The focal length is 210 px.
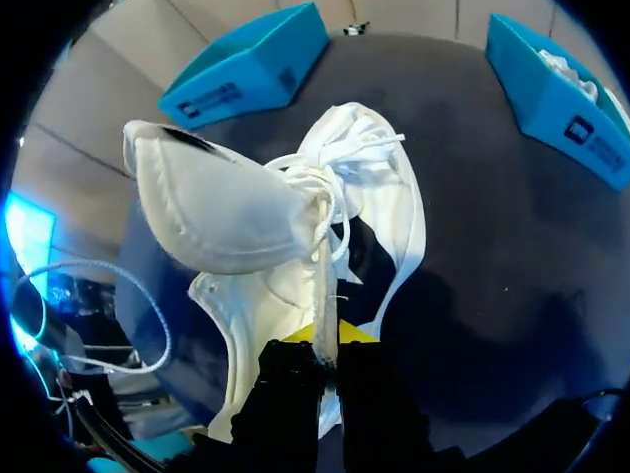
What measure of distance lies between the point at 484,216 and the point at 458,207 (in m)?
0.04

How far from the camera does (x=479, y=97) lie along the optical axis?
0.705ft

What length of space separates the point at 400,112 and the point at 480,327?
1.006ft

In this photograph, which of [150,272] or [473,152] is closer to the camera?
[473,152]

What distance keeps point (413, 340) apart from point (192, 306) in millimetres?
339

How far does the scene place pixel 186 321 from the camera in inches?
12.00

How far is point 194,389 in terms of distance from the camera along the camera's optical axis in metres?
0.27

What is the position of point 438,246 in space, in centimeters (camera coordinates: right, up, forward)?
(13.4, -1.0, 20.1)

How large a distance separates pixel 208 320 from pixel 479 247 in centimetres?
38.7

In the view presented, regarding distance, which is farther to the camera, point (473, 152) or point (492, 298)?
point (473, 152)

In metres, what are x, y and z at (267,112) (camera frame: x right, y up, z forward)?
(-0.097, 0.242, 0.354)

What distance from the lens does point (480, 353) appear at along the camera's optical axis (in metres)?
0.15

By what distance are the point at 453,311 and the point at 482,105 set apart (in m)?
0.33

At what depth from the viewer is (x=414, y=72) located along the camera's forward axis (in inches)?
10.56

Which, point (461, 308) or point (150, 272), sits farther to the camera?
point (150, 272)

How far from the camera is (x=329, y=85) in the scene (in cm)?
32.0

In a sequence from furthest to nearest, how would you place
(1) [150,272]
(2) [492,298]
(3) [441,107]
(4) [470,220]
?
(1) [150,272] → (3) [441,107] → (4) [470,220] → (2) [492,298]

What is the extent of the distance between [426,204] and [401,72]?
277 millimetres

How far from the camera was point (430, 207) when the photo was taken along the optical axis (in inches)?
8.41

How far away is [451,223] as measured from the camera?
7.89 inches

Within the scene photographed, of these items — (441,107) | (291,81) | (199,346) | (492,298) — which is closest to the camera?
(492,298)

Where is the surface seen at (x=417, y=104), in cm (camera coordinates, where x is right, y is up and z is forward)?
(15.3, 20.7, 25.1)

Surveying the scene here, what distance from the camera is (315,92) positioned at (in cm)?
32.5
